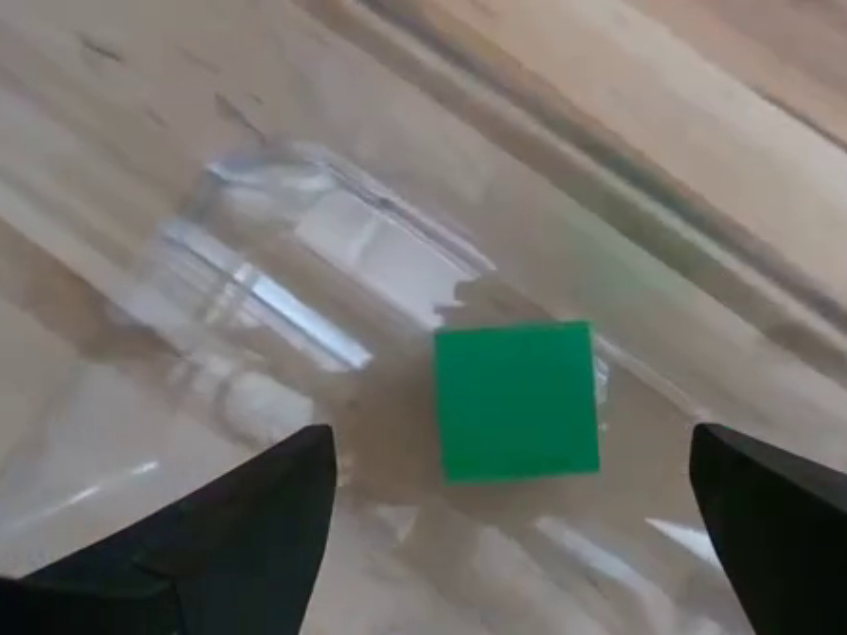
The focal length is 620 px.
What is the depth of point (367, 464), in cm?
15.1
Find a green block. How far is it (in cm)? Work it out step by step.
Pixel: (515, 371)
Opposite edges: (437, 408), (592, 397)
Size in pixels = sqrt((592 - 437)^2 + (408 - 397)^2) = 155 px
Physical size: about 3.3 cm
Distance = focal length * physical size / size in pixels = 620 * 3.3 / 155 = 13.2 cm
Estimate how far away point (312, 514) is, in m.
0.095
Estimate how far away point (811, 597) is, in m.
0.075
